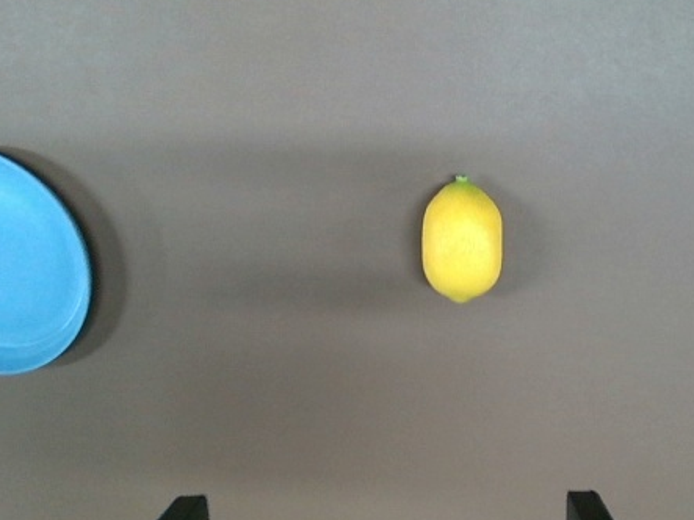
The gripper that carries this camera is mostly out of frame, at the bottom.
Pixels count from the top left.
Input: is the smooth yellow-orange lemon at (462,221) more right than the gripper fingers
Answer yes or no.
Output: yes
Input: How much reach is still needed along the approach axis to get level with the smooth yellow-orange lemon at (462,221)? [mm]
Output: approximately 266 mm
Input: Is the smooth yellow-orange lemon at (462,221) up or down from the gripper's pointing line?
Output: up
